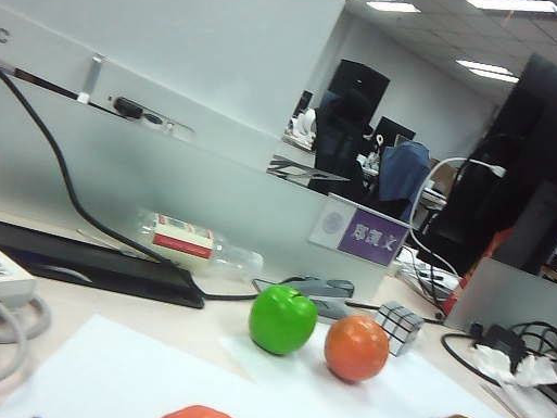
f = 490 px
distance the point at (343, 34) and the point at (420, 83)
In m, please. approx. 1.26 metres
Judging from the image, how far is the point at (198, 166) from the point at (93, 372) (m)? approx. 0.35 metres
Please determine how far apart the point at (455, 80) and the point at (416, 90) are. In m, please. approx. 0.56 metres
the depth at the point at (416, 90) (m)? approx. 6.90 metres
